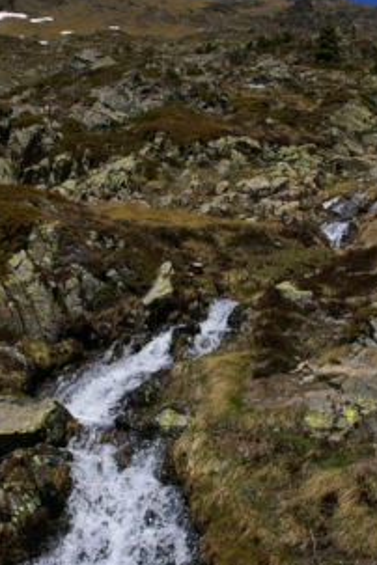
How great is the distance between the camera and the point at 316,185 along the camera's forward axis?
47753 mm

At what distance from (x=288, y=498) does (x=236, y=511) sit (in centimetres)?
155

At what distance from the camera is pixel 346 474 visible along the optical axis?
16.2m

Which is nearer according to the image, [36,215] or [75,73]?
[36,215]

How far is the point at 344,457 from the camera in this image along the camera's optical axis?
56.0 ft

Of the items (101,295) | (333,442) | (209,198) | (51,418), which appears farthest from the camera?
(209,198)

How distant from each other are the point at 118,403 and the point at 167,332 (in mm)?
5272

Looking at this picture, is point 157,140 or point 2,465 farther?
point 157,140

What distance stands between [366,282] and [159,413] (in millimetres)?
13165

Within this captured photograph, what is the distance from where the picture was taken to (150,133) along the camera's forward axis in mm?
54502

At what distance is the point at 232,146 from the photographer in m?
51.6

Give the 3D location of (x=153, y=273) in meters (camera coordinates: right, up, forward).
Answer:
(-1.86, 0.47, 33.56)

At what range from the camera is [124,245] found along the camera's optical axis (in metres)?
35.6

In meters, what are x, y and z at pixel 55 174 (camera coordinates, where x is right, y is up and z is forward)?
(-11.30, 9.14, 53.29)

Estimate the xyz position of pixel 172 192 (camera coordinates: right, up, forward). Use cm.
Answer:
(-117, 697, 4817)

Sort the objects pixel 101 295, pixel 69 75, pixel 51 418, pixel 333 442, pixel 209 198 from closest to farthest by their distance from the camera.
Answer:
pixel 333 442 < pixel 51 418 < pixel 101 295 < pixel 209 198 < pixel 69 75

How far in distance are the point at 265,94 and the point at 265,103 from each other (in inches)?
255

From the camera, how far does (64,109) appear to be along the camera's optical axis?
212 feet

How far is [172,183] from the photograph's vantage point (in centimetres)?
4916

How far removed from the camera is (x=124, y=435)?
71.2 ft

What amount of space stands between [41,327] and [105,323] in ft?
9.68

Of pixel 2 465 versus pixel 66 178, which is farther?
pixel 66 178

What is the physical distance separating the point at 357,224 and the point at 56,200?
19.7 meters
